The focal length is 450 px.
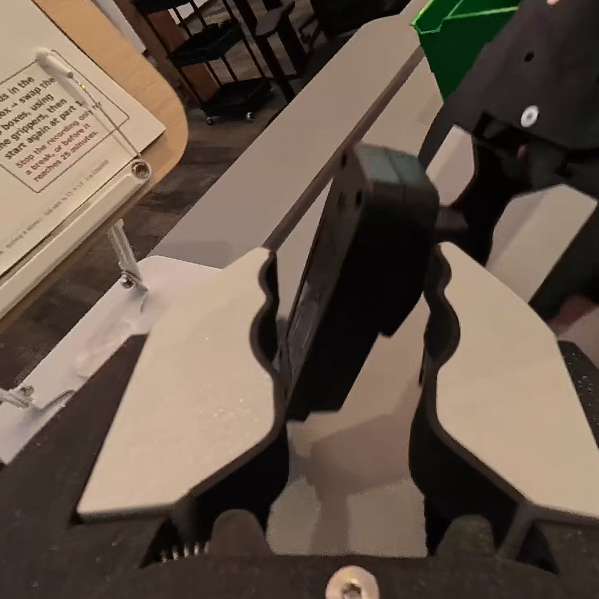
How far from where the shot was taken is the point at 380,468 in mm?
261

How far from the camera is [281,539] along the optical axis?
0.868 feet

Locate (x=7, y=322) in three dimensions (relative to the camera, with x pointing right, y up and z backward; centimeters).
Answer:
(-17.4, -1.3, -30.2)

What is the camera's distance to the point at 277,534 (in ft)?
0.878

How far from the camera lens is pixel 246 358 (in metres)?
0.089

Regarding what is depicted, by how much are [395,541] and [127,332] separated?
30.8 cm

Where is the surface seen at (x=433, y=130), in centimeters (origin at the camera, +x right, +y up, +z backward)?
(5.8, 7.2, -18.1)

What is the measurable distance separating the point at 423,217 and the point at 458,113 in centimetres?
6.8

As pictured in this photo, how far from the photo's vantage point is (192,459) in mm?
71

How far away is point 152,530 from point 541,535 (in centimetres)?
5.1

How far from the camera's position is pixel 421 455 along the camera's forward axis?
76mm

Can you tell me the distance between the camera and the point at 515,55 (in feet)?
0.472

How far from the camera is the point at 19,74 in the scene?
30.7 centimetres

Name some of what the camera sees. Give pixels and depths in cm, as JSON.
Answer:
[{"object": "green bin", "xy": [489, 18], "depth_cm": 34.2}, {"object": "black power adapter", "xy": [361, 284], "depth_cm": 14.1}]
